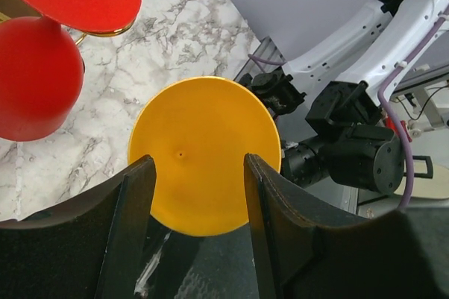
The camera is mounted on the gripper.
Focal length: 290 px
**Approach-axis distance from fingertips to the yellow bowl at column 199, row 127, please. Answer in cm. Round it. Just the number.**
3

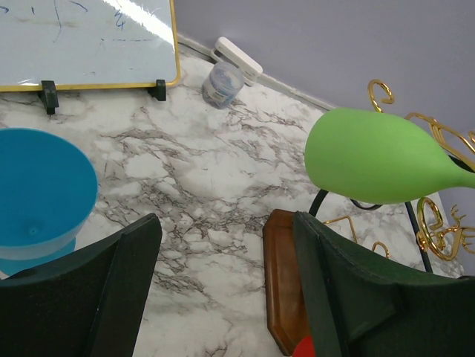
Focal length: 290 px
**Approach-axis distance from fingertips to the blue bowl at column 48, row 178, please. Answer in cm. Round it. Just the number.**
7

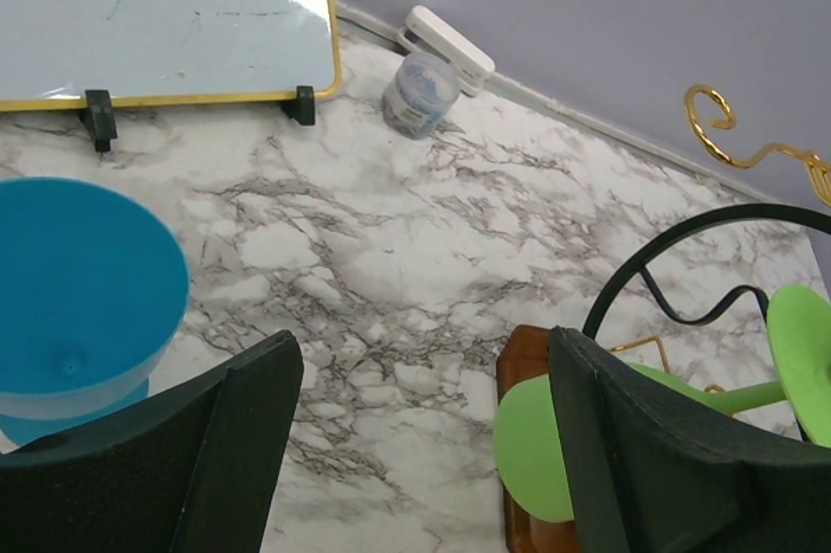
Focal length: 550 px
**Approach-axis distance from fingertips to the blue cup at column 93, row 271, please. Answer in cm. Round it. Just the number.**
8

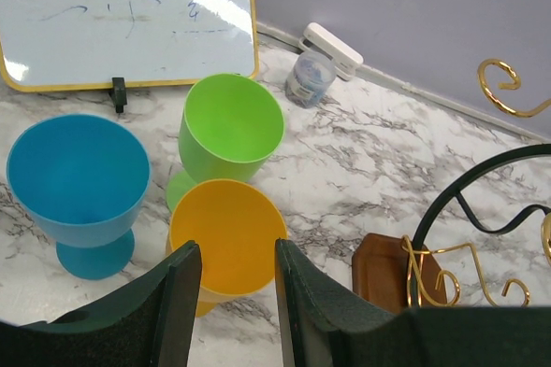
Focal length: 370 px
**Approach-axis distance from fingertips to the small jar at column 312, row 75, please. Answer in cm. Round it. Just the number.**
37

